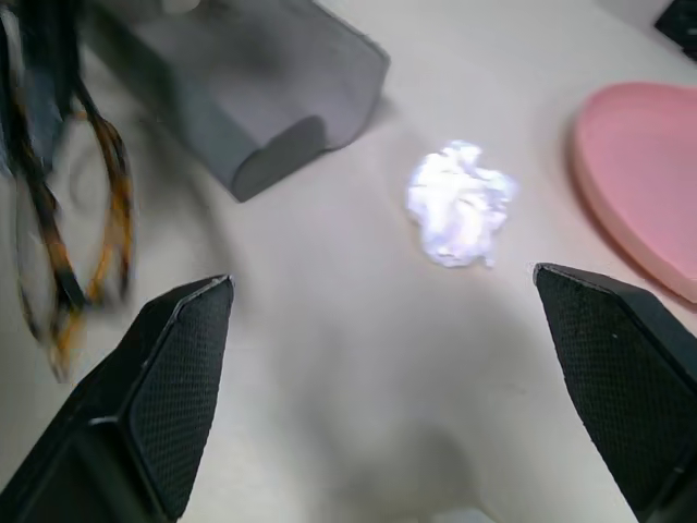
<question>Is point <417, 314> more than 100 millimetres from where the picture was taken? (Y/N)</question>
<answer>Y.</answer>
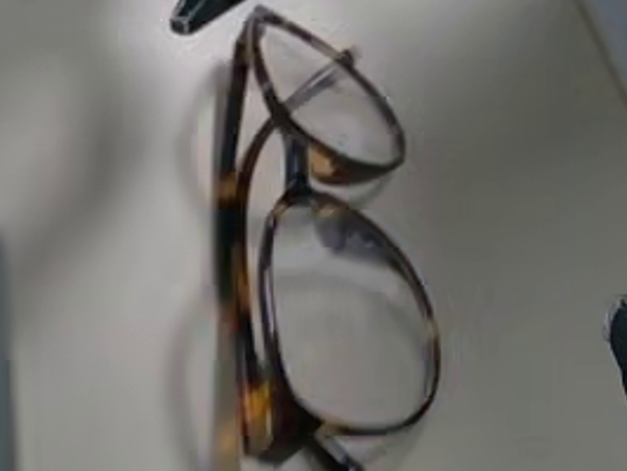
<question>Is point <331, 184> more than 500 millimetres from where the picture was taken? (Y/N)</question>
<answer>N.</answer>
